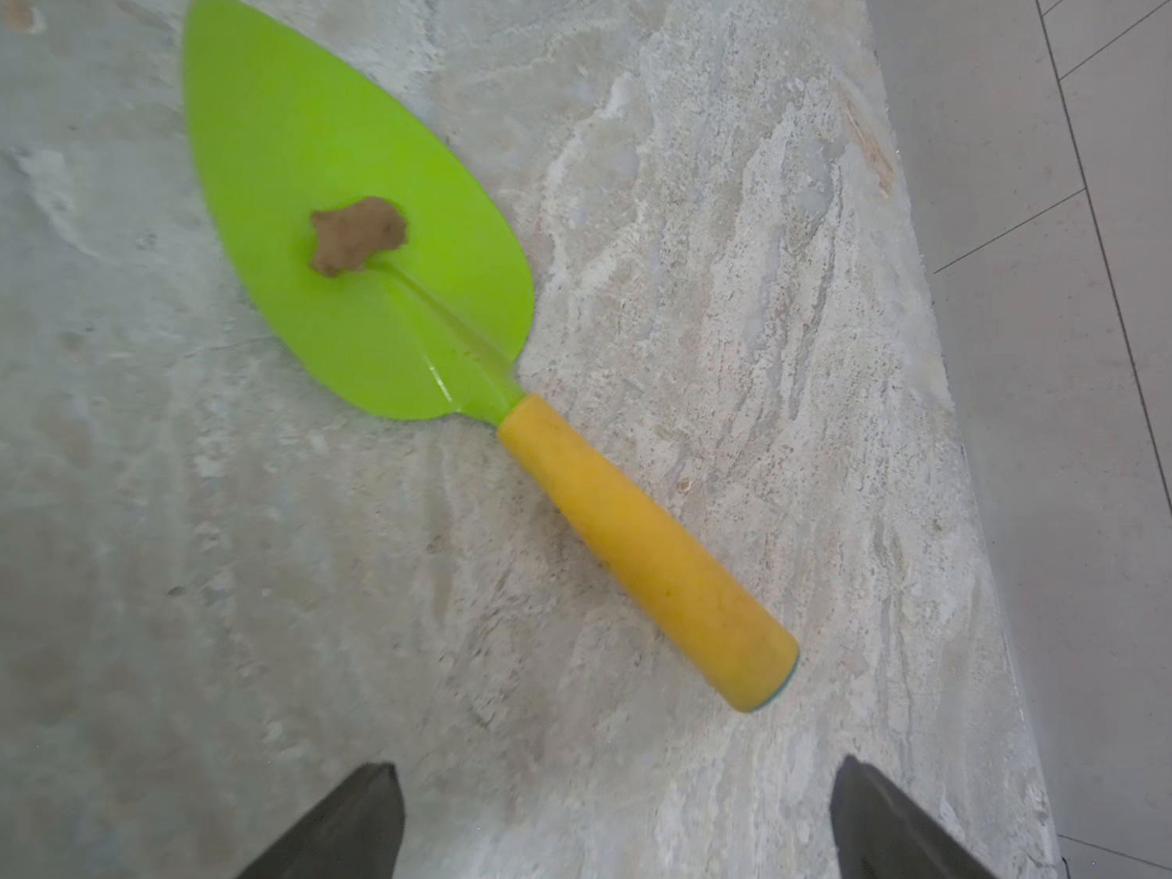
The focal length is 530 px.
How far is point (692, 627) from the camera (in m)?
0.13
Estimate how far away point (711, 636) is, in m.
0.13
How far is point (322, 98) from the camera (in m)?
0.14
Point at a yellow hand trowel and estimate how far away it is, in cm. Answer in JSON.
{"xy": [406, 332], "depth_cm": 13.9}
